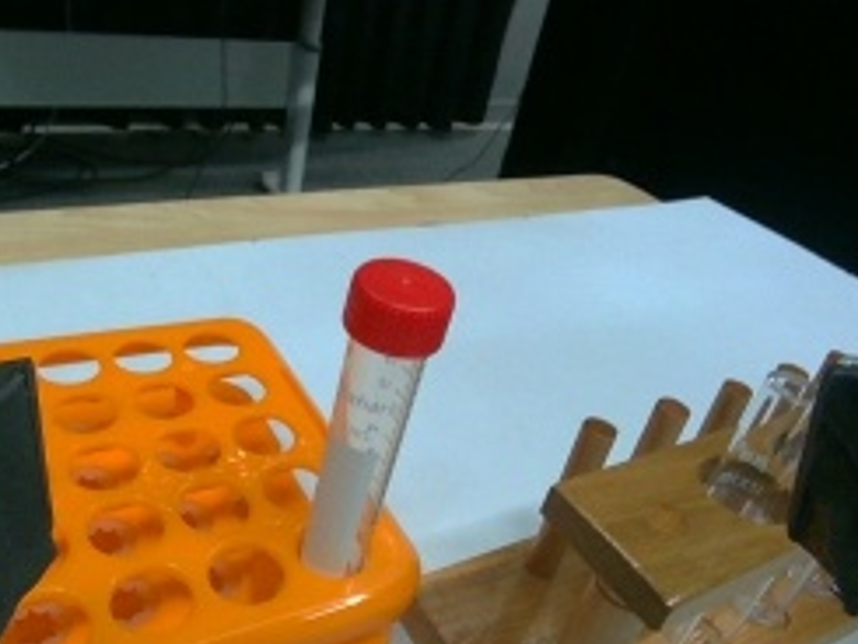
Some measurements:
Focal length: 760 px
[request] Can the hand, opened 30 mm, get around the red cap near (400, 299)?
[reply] yes
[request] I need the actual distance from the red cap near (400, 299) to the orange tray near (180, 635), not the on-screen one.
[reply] 85 mm
